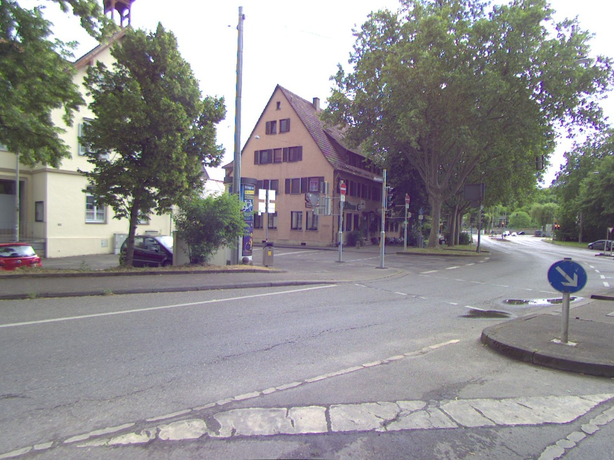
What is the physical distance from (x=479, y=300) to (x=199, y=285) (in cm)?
649

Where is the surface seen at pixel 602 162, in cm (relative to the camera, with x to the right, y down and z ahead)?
(4621, -1015, 6120)

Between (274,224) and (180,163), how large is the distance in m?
25.4

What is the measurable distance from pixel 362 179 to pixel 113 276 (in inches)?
1237

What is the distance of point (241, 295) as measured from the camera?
27.2 feet

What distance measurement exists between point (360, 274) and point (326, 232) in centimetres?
2026

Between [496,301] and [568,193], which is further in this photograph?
[568,193]

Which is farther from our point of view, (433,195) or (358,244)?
(358,244)

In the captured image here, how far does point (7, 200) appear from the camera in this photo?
2110cm

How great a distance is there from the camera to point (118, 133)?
33.6 feet

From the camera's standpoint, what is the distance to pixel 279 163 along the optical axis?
35217mm

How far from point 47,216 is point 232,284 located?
16094 millimetres

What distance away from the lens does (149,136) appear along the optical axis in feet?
32.3

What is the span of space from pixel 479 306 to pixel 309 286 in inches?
157

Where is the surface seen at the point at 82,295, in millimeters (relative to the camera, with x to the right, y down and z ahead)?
(-4514, 1271, 7416)

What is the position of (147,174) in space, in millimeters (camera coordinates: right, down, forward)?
(-4498, -1508, 10521)

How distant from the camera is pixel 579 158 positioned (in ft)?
241

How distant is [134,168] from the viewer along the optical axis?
33.8 ft

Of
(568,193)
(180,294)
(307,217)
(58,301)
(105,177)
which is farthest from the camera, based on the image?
(568,193)

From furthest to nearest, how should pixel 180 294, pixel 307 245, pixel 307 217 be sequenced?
1. pixel 307 217
2. pixel 307 245
3. pixel 180 294

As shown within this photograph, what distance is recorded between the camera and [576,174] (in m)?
75.3

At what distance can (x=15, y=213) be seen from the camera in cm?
1859

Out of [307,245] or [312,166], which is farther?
[312,166]
